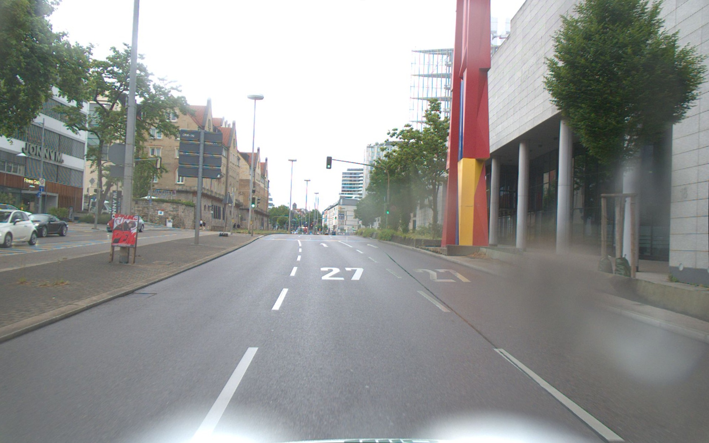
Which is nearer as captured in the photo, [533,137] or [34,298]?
[34,298]

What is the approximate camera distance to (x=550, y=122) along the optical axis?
109 ft

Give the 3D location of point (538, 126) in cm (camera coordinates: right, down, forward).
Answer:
(1043, -507, 3484)

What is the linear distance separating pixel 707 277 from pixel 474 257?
881 centimetres

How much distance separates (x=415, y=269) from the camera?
62.7 feet

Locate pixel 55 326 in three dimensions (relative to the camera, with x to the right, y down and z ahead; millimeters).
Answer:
(-4223, 1437, 8251)

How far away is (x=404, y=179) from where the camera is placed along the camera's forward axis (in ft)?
183

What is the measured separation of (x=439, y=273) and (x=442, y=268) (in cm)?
214

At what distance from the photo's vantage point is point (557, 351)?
7239mm

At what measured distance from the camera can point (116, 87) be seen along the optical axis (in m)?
64.2

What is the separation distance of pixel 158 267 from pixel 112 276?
2799 millimetres

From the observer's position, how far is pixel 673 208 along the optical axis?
19.6 m

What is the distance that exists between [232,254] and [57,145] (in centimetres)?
5063

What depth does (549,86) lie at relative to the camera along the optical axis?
15.5 metres

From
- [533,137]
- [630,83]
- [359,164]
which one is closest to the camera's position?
[630,83]

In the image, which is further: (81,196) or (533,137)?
(81,196)

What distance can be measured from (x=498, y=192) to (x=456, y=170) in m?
16.2

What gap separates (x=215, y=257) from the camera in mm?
21574

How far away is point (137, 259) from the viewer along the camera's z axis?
17.2m

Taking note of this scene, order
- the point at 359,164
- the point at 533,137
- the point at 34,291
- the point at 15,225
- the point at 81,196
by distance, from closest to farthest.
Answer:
the point at 34,291 < the point at 15,225 < the point at 533,137 < the point at 359,164 < the point at 81,196

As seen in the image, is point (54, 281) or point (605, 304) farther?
point (54, 281)

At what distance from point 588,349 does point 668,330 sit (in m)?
2.28

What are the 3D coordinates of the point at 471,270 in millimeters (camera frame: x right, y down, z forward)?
(3581, 1630, 19315)
